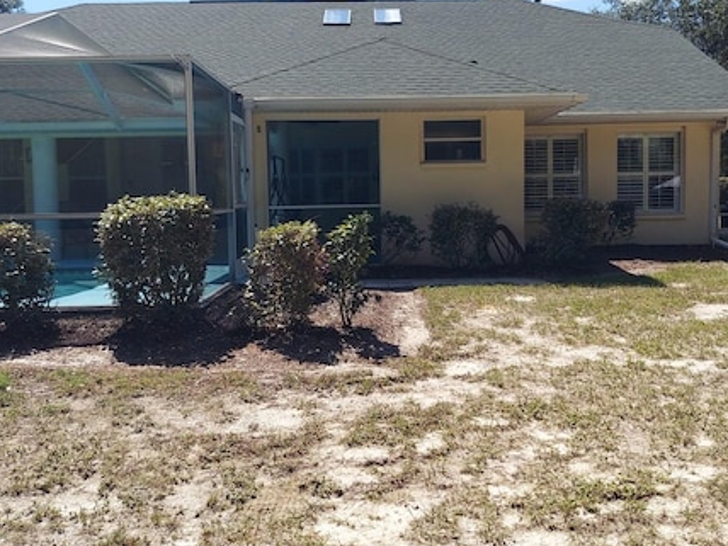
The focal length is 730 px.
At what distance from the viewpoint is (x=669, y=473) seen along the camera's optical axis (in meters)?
3.89

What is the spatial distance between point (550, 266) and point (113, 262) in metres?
6.79

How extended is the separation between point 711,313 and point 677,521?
16.7 feet

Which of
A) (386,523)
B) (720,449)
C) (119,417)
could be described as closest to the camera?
(386,523)

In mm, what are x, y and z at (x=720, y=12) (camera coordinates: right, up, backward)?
(9732, 7102, -19325)

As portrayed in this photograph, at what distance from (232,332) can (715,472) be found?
15.1ft

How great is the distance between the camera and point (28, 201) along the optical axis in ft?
40.6

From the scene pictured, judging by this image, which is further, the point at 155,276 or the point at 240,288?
the point at 240,288

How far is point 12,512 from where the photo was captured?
3636 millimetres

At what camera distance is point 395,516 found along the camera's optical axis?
351 cm

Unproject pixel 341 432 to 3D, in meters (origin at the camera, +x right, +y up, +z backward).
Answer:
(-0.14, -0.98, -4.60)

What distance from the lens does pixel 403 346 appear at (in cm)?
669

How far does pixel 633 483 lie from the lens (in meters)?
3.76

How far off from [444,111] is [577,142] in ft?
12.3

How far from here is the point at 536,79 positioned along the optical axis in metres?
13.7

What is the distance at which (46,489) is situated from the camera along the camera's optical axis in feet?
12.8

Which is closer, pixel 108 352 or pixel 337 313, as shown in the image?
pixel 108 352

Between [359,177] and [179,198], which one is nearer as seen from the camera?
[179,198]

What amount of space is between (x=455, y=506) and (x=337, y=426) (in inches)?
51.0

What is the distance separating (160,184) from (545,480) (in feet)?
32.3

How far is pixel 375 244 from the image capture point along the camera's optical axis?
11431 mm

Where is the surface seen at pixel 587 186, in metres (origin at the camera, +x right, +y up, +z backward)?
(4.24, 1.65, -13.70)

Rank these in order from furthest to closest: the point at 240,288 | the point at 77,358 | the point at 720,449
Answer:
the point at 240,288
the point at 77,358
the point at 720,449
